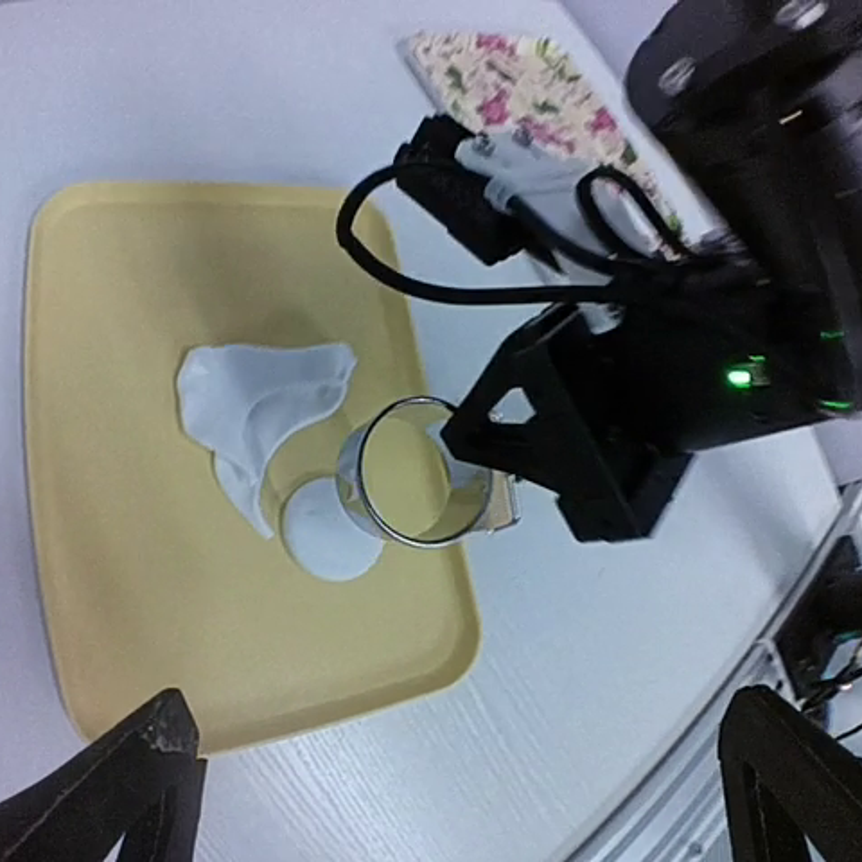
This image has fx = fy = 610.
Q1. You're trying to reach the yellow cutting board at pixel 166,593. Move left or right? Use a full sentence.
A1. To bring the tool in line with the yellow cutting board at pixel 166,593, nudge it left.

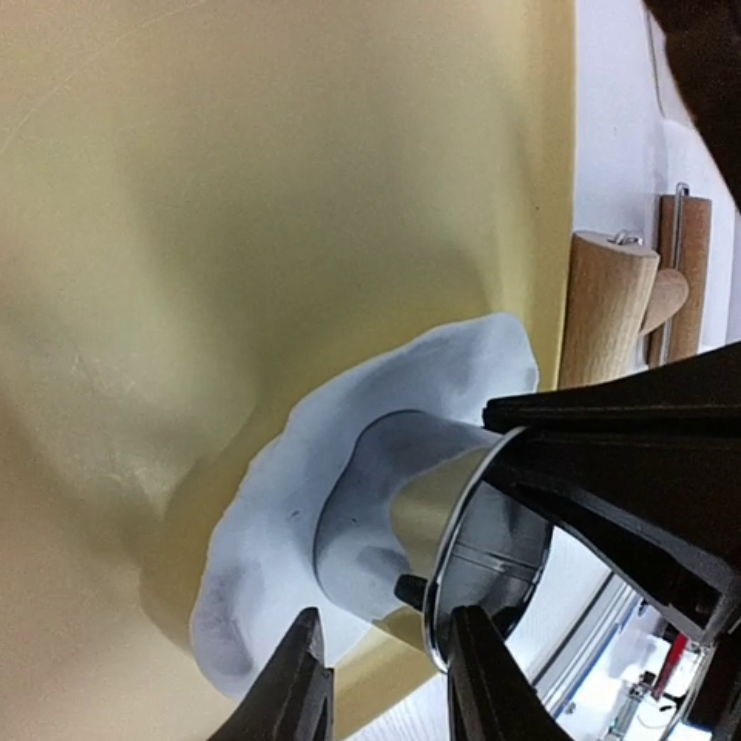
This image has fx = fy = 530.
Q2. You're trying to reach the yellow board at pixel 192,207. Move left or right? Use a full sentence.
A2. To bring the tool in line with the yellow board at pixel 192,207, nudge it left.

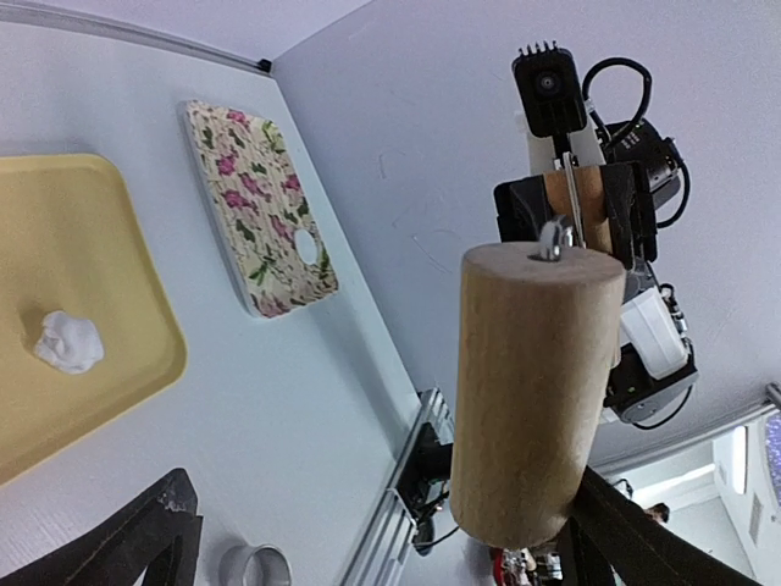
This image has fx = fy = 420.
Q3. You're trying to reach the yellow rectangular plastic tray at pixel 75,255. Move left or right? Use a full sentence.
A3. To bring the tool in line with the yellow rectangular plastic tray at pixel 75,255, nudge it left.

